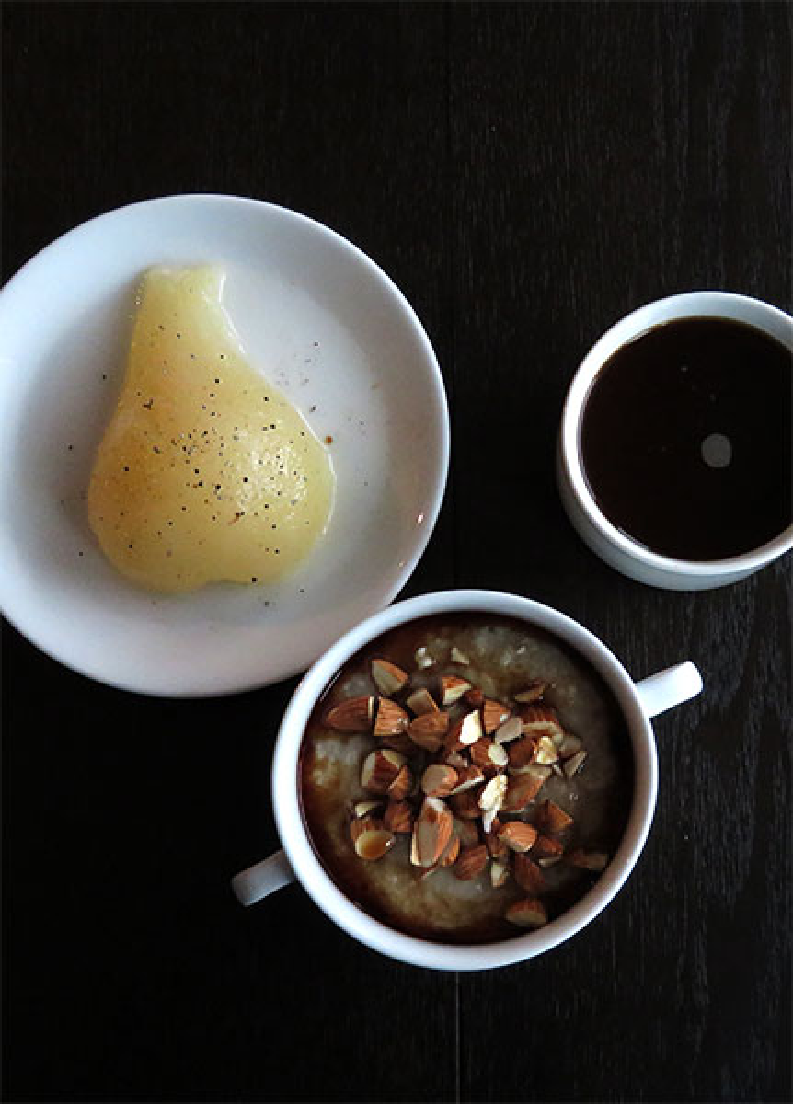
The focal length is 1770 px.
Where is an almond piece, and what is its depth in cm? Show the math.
Position in the image: (431, 830)
Edges: (427, 865), (436, 797)
Size in pixels = √((436 - 427)² + (865 - 797)²) = 69 px
Physical size ≈ 1.8 cm
Depth = focal length × physical size / size in pixels = 1770 × 1.8 / 69 = 46.2 cm
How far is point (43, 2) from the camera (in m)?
0.555
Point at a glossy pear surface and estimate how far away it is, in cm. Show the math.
Position in the image: (203, 451)
Edges: (170, 271), (229, 580)
Size in pixels = √((229 - 170)² + (580 - 271)²) = 315 px
Physical size ≈ 9.1 cm
Depth = focal length × physical size / size in pixels = 1770 × 9.1 / 315 = 51.1 cm
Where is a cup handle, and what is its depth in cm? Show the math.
Position in the image: (668, 689)
Edges: (641, 701), (700, 674)
Size in pixels = √((700 - 641)² + (701 - 674)²) = 65 px
Physical size ≈ 1.7 cm
Depth = focal length × physical size / size in pixels = 1770 × 1.7 / 65 = 46.3 cm
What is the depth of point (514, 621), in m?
0.476
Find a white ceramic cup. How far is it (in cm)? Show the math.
Position in the image: (409, 944)
Edges: (240, 897), (696, 668)
Size in pixels = √((696 - 240)² + (897 - 668)²) = 510 px
Physical size ≈ 13.4 cm
Depth = focal length × physical size / size in pixels = 1770 × 13.4 / 510 = 46.5 cm
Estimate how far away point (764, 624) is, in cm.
54.4
